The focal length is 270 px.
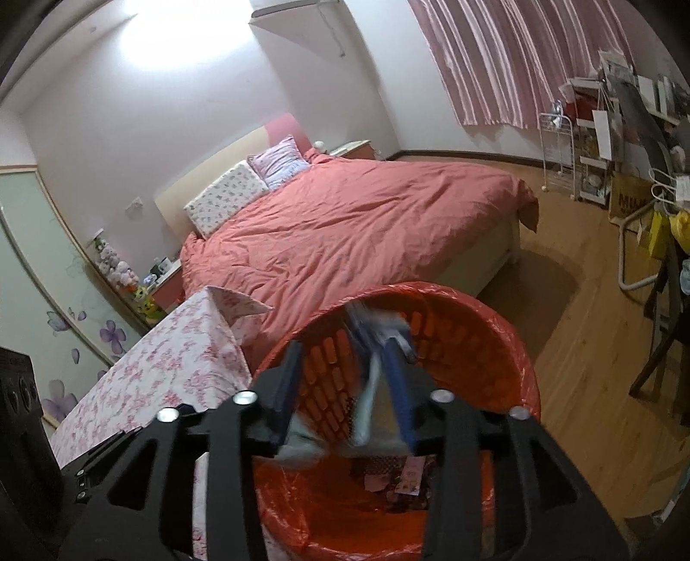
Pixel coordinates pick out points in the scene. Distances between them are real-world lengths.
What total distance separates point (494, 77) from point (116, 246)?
3.511 meters

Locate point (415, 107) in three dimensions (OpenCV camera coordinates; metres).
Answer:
(0.744, -1.837, 2.318)

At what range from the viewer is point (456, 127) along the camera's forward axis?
2.122m

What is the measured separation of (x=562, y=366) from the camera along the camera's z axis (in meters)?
0.684

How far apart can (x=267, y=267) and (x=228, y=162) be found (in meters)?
1.531

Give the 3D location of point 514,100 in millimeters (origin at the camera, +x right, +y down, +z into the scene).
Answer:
(1291, -1371, 1359)

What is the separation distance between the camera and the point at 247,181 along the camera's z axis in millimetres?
2012

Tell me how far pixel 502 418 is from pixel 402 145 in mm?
3324

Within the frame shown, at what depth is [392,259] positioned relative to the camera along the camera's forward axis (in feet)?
2.444

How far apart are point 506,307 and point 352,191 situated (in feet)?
3.037

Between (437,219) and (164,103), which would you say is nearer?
(437,219)

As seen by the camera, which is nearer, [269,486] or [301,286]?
[269,486]

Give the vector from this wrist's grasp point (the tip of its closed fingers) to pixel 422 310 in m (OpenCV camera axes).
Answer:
(0.085, -0.004, 0.156)

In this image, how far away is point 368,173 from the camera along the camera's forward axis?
143.3 centimetres

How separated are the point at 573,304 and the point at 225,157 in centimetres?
260.7

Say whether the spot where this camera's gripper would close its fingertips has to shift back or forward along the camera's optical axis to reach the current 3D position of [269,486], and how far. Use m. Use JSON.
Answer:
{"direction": "forward", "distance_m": 0.048}

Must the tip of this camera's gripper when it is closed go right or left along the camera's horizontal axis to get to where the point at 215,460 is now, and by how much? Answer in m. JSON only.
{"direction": "left", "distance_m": 0.035}

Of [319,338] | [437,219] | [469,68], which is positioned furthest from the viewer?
[469,68]

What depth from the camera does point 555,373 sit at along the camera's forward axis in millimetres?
681

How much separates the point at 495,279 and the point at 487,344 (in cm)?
106.7

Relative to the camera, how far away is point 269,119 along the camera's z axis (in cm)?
211.1

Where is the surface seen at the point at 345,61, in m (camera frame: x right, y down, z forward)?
(0.010, -2.412, 2.190)

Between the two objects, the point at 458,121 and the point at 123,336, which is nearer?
the point at 123,336

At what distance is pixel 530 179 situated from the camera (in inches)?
62.39

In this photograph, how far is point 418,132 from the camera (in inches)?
100.52

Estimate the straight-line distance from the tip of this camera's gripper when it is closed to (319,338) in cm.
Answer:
19.6

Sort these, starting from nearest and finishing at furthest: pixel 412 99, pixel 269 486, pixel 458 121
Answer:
1. pixel 269 486
2. pixel 458 121
3. pixel 412 99
